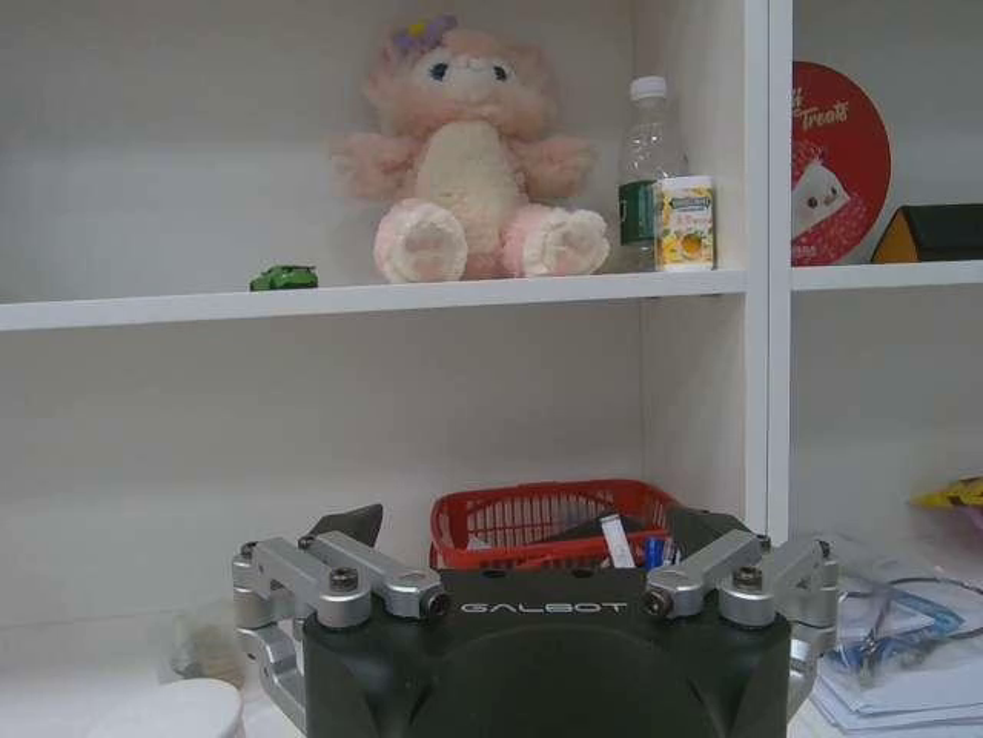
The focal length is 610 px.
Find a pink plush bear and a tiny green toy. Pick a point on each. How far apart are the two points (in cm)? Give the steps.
Pink plush bear: at (466, 160), depth: about 55.5 cm
Tiny green toy: at (278, 277), depth: about 50.6 cm
Offset across the image: about 19.3 cm
Depth offset = 55.5 - 50.6 = 4.9 cm
Straight-line distance = sqrt(offset across the image^2 + depth offset^2) = sqrt(19.3^2 + 4.9^2) = 19.9 cm
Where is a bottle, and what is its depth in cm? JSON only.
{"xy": [653, 157], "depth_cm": 55.0}
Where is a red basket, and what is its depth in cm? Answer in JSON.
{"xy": [510, 518], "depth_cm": 71.2}
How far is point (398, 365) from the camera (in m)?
0.690
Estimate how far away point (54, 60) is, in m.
0.615
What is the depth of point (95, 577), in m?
0.679
